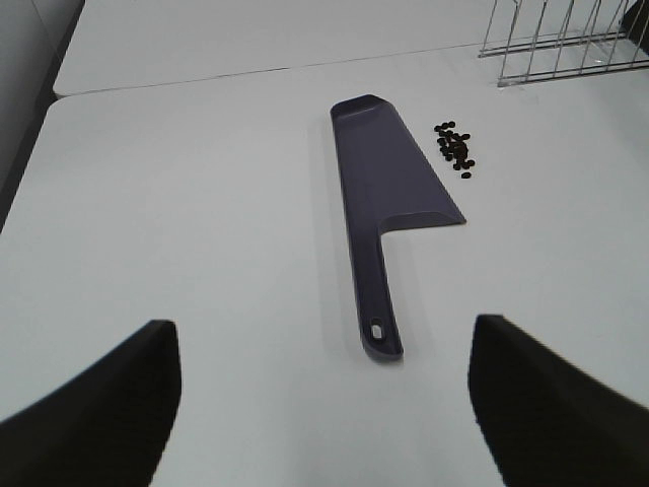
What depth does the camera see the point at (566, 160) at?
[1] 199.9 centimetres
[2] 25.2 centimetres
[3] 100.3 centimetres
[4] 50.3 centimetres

[4]

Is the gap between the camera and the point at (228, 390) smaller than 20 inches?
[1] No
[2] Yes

[2]

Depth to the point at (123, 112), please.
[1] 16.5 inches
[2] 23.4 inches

[2]

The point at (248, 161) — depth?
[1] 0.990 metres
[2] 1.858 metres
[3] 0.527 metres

[3]

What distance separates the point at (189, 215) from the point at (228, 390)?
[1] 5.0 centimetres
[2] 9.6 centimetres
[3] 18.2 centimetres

[3]

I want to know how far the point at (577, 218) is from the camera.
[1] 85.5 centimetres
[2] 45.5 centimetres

[2]

